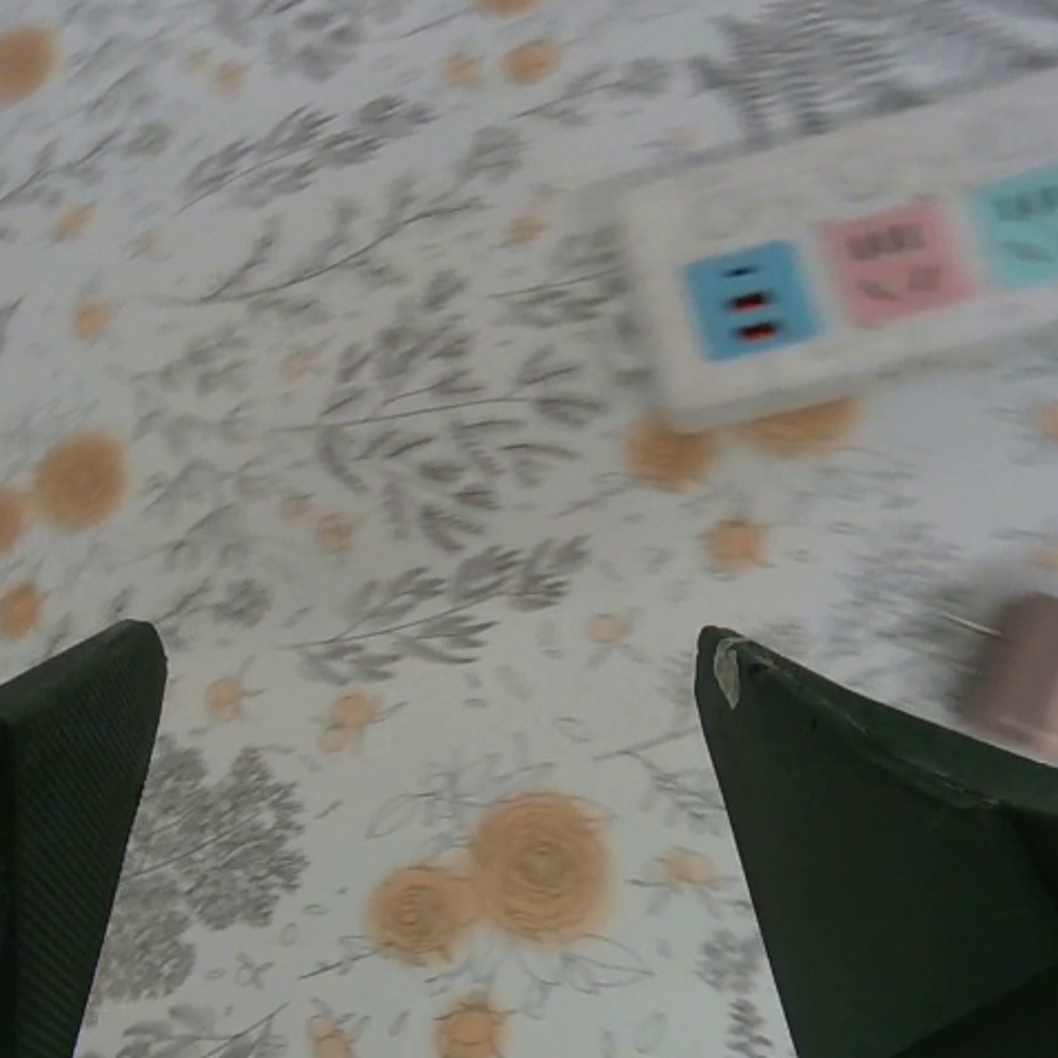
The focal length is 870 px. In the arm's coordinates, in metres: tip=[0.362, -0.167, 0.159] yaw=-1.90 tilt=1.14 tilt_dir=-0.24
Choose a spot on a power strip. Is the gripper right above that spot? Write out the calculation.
Power strip: at (812, 267)
Going straight down, the gripper lands at: (516, 701)
Gap right in the picture ≈ 0.097 m
Gap up in the picture ≈ 0.125 m
Picture right, in the arm's axes = (cos(yaw), sin(yaw)) = (cos(-1.90), sin(-1.90)) = (-0.323, -0.946)
Picture up, in the arm's axes = (-sin(yaw), cos(yaw)) = (0.946, -0.323)
Move = gap right × picture right + gap up × picture up = 0.097 × (-0.323, -0.946) + 0.125 × (0.946, -0.323) = (0.087, -0.132) m
New position = tip + move = (0.362, -0.167) + (0.087, -0.132) = (0.449, -0.299) m
Length of the move = √(0.087² + (-0.132)²) = 0.158 m
Lined up (within 0.02 m)? 0.158 ≥ 0.02, so no
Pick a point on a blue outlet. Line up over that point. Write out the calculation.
Blue outlet: at (753, 309)
Going straight down, the gripper lands at: (516, 701)
Gap right in the picture ≈ 0.079 m
Gap up in the picture ≈ 0.113 m
Picture right, in the arm's axes = (cos(yaw), sin(yaw)) = (cos(-1.90), sin(-1.90)) = (-0.323, -0.946)
Picture up, in the arm's axes = (-sin(yaw), cos(yaw)) = (0.946, -0.323)
Move = gap right × picture right + gap up × picture up = 0.079 × (-0.323, -0.946) + 0.113 × (0.946, -0.323) = (0.081, -0.111) m
New position = tip + move = (0.362, -0.167) + (0.081, -0.111) = (0.443, -0.278) m
Length of the move = √(0.081² + (-0.111)²) = 0.137 m
Already lined up (within 0.02 m)? 0.137 ≥ 0.02, so no
